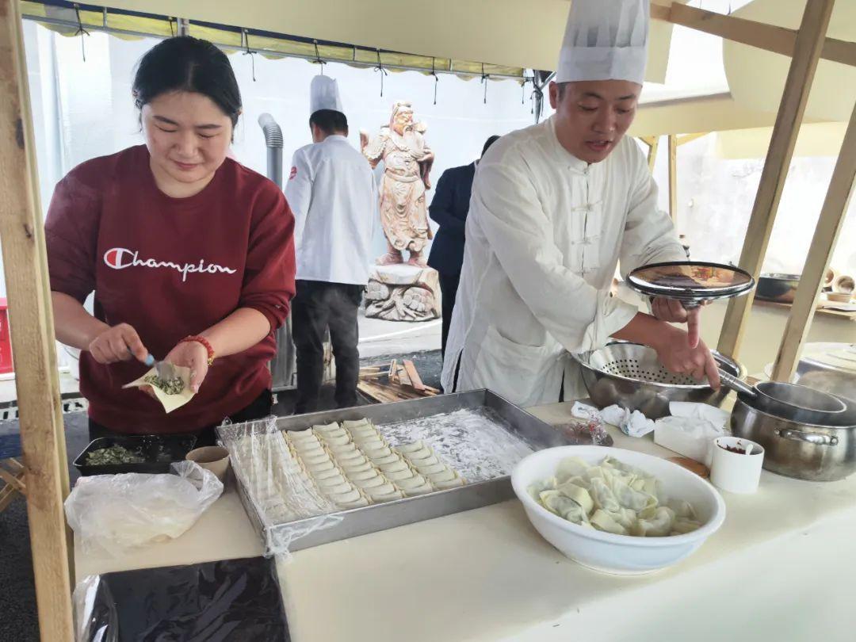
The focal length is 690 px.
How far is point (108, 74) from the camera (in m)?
2.737
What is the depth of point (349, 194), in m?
3.367
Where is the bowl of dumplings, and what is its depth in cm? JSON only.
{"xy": [617, 507], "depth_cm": 106.6}
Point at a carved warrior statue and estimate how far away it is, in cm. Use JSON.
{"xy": [403, 183], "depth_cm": 477.9}
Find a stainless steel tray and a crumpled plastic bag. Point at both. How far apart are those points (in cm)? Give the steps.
Stainless steel tray: pixel (419, 502), depth ≈ 111.9 cm
Crumpled plastic bag: pixel (139, 506), depth ≈ 106.9 cm
Gap across the image ≈ 43.4 cm
Depth gap = 111.9 - 106.9 = 5.0 cm
Total distance = √(gap across the image² + depth gap²) = √(43.4² + 5.0²) = 43.7 cm
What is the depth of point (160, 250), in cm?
156.9
